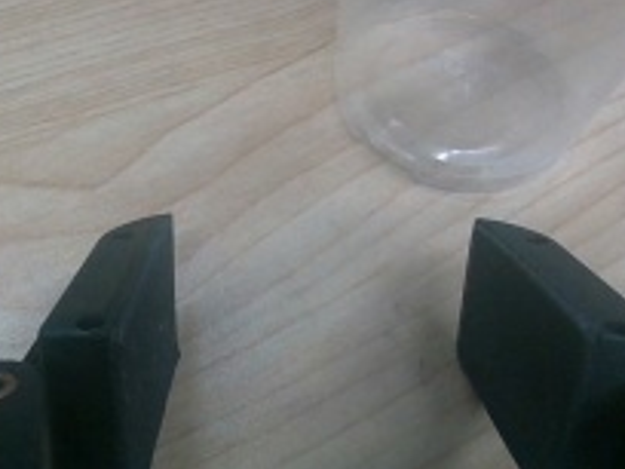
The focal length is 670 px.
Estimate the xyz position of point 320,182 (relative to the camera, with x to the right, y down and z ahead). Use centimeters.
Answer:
(0.1, -1.0, 12.7)

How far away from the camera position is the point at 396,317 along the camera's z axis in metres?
0.114

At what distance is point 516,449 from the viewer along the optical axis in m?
0.083

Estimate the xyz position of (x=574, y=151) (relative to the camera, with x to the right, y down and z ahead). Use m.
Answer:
(0.051, -0.016, 0.136)

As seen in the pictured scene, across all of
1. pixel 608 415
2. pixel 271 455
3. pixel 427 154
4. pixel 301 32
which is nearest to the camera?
pixel 608 415

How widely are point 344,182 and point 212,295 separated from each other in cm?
3.4

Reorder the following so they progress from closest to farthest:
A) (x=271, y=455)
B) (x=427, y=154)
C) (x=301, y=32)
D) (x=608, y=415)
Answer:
(x=608, y=415) → (x=271, y=455) → (x=427, y=154) → (x=301, y=32)

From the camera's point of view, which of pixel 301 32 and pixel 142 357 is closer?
pixel 142 357

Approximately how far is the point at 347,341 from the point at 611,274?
4.9cm

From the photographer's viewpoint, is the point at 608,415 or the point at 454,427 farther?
the point at 454,427

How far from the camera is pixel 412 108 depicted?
117 mm

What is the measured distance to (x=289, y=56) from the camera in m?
0.143

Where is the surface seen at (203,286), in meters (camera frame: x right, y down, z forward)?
(-0.019, 0.009, 0.114)

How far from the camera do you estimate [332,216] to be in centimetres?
12.3

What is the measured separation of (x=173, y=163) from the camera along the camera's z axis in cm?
12.6

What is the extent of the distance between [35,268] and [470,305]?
73 mm

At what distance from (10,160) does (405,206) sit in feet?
0.248

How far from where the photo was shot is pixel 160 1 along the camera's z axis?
149 millimetres

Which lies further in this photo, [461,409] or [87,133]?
[87,133]

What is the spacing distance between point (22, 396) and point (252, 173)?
0.073 m

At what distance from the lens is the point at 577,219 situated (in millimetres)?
127

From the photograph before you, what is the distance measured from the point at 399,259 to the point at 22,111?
8.0cm

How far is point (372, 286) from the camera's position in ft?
0.382
